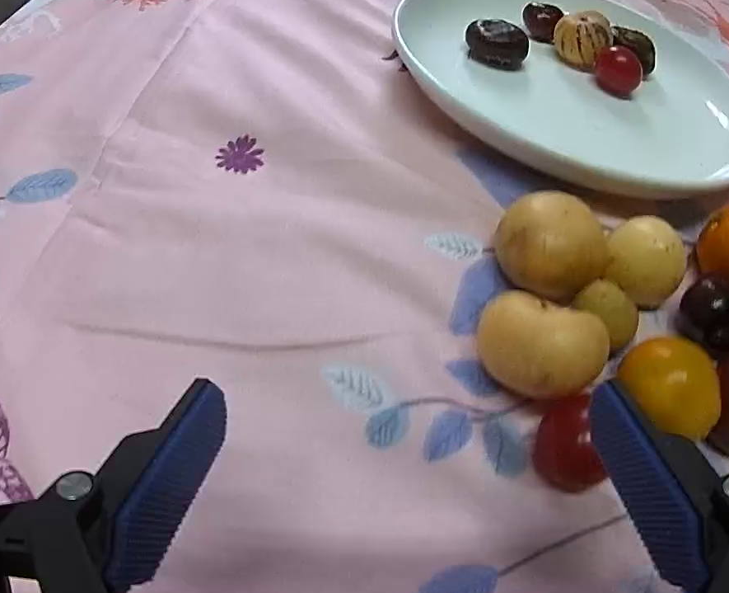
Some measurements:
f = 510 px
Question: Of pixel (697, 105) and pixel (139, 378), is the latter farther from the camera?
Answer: No.

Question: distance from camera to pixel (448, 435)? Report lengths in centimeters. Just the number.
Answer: 16.2

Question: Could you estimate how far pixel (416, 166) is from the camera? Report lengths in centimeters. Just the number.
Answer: 24.0

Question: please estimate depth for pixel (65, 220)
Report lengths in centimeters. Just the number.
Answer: 21.0

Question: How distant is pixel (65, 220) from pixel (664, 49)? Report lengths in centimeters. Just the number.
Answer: 42.6

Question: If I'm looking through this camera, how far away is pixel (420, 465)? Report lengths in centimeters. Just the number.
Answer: 15.6

